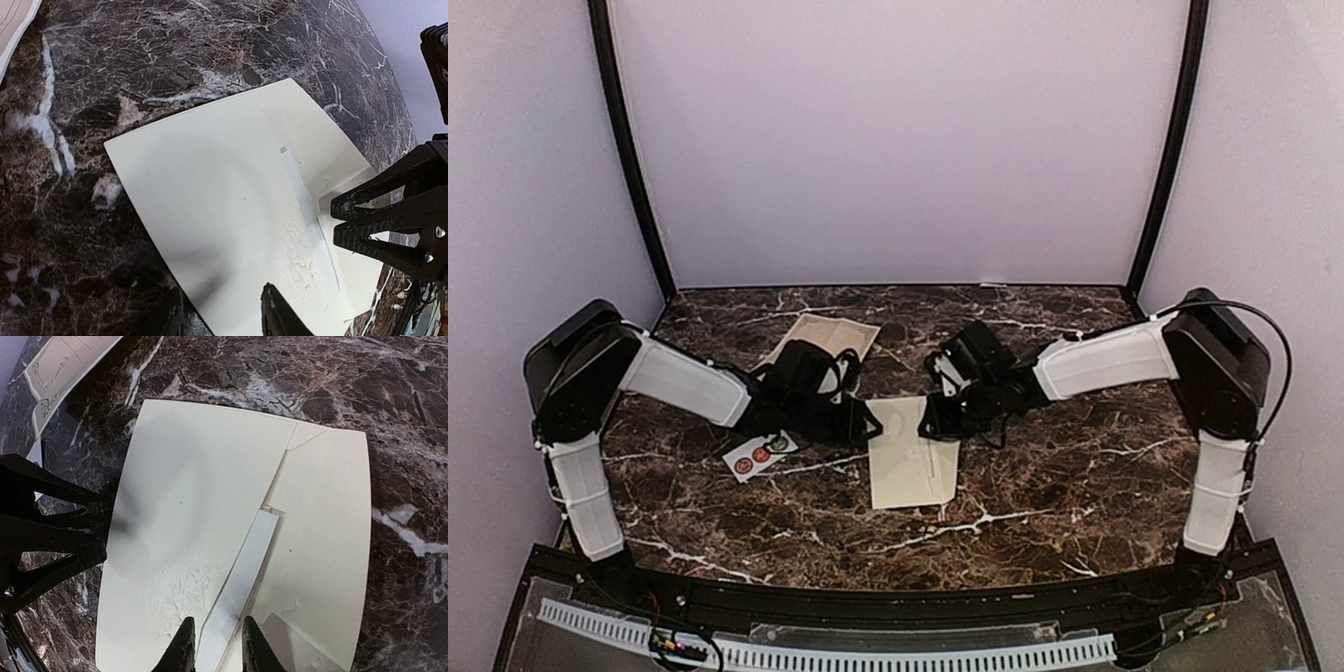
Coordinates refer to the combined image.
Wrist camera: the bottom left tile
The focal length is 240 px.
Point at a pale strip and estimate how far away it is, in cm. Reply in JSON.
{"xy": [241, 574], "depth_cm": 10.7}
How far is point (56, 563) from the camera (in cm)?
10.8
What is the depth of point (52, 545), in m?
0.10
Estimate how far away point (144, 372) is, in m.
0.14
